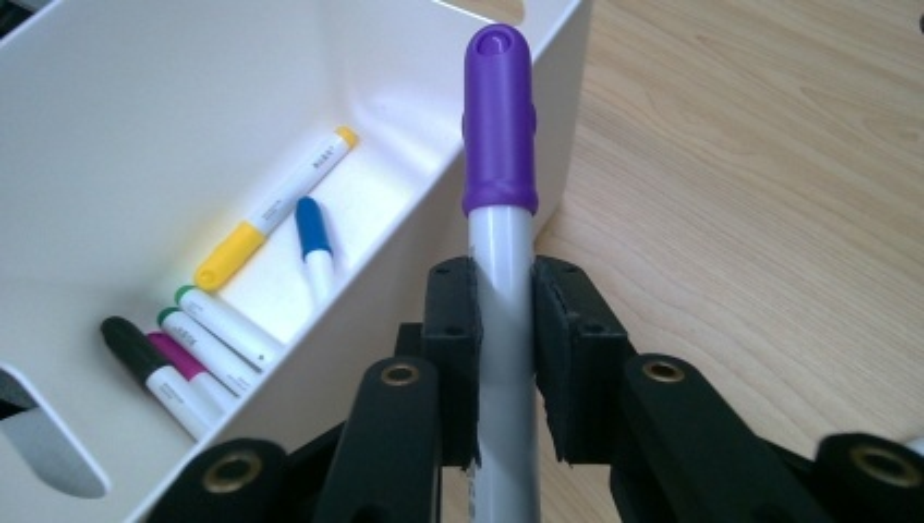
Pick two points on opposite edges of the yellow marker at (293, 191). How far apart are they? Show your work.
Real size ≈ 13.4 cm
Endpoints: (199, 286), (351, 134)
Size in pixels = √((351 − 199)² + (286 − 134)²) = 215 px
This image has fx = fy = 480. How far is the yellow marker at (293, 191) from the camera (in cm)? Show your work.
Distance = focal length × real size / size in pixels = 480 × 13.4 / 215 = 29.9 cm
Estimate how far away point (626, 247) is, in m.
0.27
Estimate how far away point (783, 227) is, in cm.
26.1
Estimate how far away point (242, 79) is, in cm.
26.6
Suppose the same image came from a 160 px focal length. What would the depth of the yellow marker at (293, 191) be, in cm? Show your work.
Distance = focal length × real size / size in pixels = 160 × 13.4 / 215 = 10.0 cm
